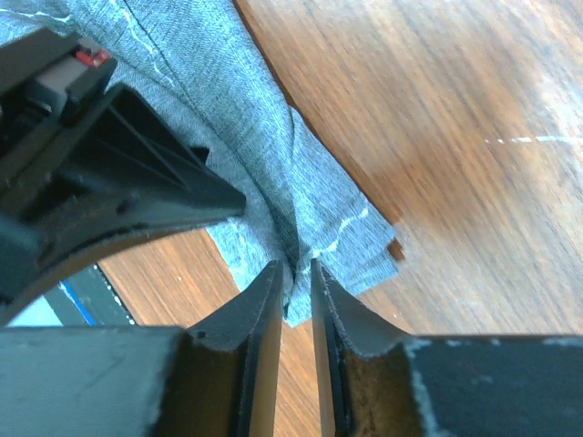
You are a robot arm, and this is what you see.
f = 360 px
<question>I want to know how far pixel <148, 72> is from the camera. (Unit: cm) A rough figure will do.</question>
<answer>~21 centimetres</answer>
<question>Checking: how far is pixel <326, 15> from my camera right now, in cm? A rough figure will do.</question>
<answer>~17 centimetres</answer>
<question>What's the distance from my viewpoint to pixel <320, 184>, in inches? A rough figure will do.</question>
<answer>~7 inches</answer>
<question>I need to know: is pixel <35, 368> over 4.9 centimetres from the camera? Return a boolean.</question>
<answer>false</answer>
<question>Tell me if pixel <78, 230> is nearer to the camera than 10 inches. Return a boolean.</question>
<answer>true</answer>
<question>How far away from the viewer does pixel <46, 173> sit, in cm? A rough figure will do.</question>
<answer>~10 centimetres</answer>
